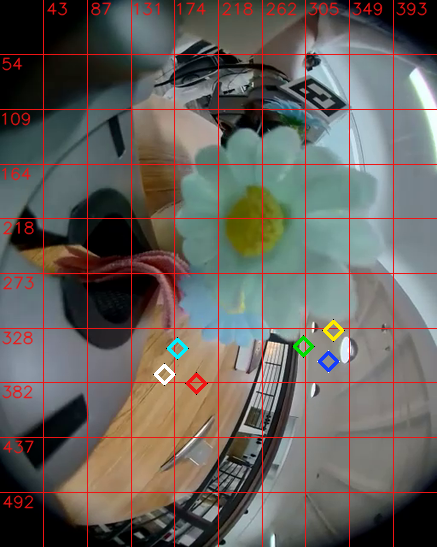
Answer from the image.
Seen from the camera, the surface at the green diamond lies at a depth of 477 cm.
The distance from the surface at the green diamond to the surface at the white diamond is 668 cm.
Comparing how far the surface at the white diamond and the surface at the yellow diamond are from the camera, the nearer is the surface at the white diamond.
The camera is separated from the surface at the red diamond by 19 cm.
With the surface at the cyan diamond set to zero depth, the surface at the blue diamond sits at 346 cm.
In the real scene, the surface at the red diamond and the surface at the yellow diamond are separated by 654 cm, point to point.
